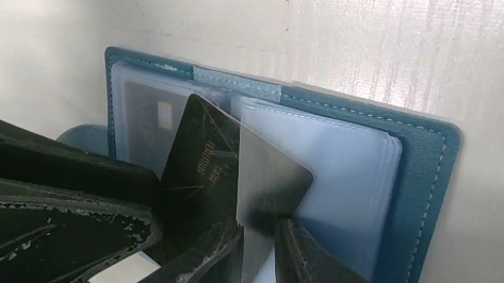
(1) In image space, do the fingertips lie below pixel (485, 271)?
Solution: No.
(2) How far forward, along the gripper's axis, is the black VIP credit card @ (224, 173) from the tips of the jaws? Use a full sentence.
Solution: Along where the gripper points, the separation between its tips and the black VIP credit card @ (224, 173) is 22mm.
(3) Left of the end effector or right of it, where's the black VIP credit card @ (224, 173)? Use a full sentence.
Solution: Relative to the gripper, the black VIP credit card @ (224, 173) is on the left.
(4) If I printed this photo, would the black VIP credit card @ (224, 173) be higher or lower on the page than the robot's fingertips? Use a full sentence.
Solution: The black VIP credit card @ (224, 173) is higher in the photo.
